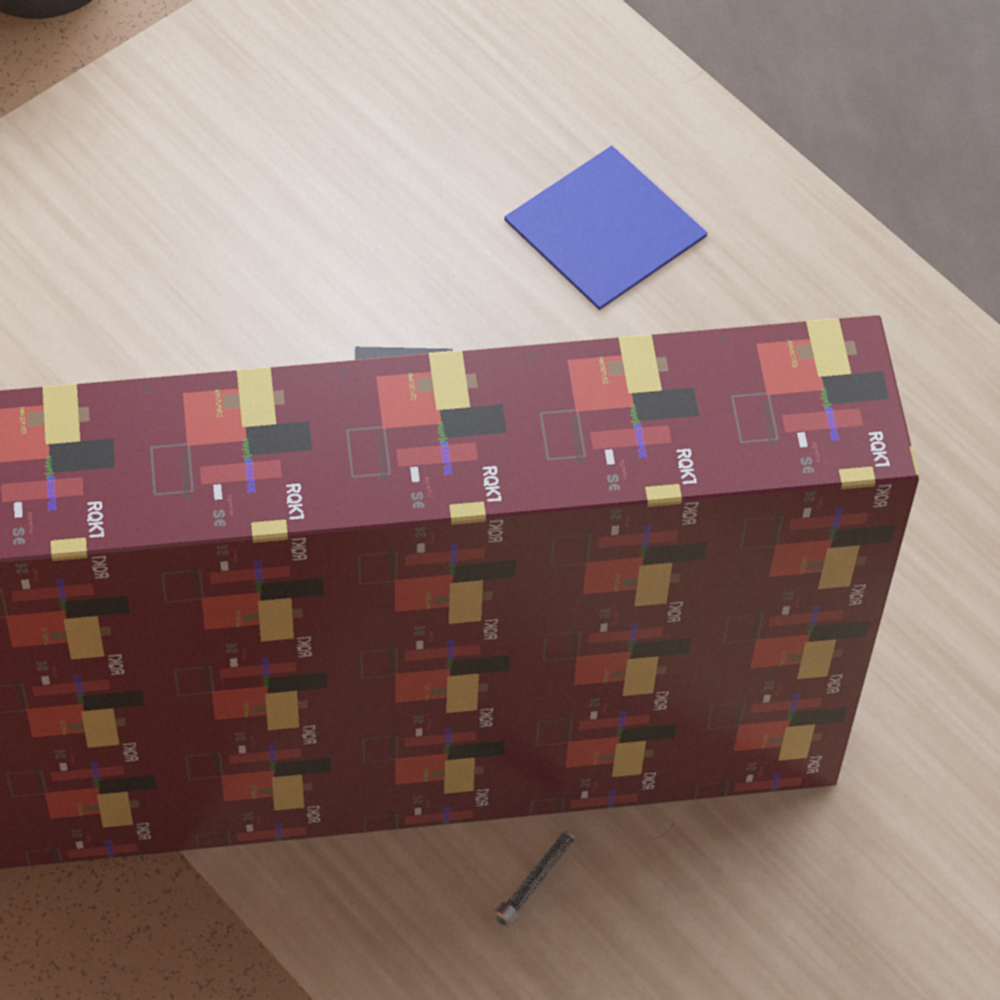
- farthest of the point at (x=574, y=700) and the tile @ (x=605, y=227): tile @ (x=605, y=227)
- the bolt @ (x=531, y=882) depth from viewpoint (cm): 95.3
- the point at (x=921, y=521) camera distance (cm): 103.6
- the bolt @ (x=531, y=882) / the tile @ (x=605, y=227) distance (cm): 26.6
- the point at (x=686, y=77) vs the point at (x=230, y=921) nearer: point at (x=230, y=921)
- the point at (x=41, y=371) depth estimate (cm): 105.9
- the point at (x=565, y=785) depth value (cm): 95.5
